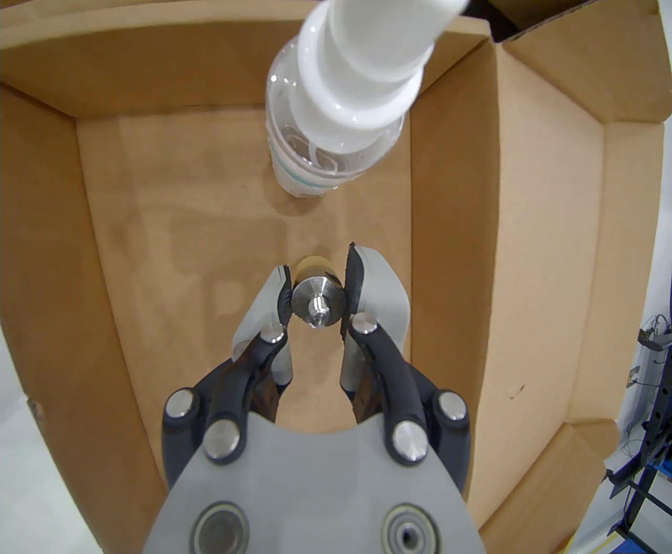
How far apart are the spot at [68, 407] and the spot at [108, 213] in real space, point to point? Give it in meters. No need to be exact. Answer in JSON.
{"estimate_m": 0.11}
How far back is the spot at [531, 145] relative to the spot at [191, 23], as seen by the camera? Give it in meters. No need to be exact. Answer in JSON.
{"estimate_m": 0.04}
is the spot at [442, 208] further away than 0.33 meters from cam
Answer in JSON.
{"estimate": false}
What's the depth to the spot at [419, 361]? Give it in meters. No need to be exact. Answer in JSON.
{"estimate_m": 0.19}
Which is at less depth: the spot at [570, 446] or the spot at [68, 407]? Answer in JSON.
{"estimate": "spot at [68, 407]"}
Camera-to-spot at [108, 213] range? Give it in meters. No need to be exact. Answer in JSON.
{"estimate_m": 0.15}
